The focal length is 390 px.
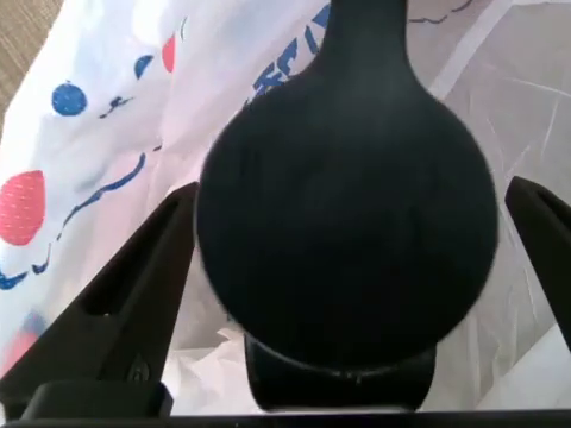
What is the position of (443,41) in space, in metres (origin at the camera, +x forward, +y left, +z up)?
(0.176, -0.074, 0.082)

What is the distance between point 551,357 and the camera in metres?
0.144

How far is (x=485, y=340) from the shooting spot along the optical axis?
0.502 ft

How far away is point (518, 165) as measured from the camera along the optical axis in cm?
16.6

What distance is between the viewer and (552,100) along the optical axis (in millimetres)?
168

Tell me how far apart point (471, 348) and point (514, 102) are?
11.3 centimetres

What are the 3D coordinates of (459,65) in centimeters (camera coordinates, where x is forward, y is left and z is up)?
(17.3, -8.1, 6.9)

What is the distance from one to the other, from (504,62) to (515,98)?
0.018 m

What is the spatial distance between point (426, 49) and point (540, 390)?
6.07 inches

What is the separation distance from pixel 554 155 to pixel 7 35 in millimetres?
271

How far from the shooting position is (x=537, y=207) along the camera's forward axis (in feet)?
0.327

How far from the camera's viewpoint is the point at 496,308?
0.509 ft

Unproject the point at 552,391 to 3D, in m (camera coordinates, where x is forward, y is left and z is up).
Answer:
(0.141, -0.104, -0.070)

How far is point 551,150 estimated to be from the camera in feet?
0.543

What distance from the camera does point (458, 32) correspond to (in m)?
0.176

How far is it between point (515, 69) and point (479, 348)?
12.8 cm

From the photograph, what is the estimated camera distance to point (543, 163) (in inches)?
6.52
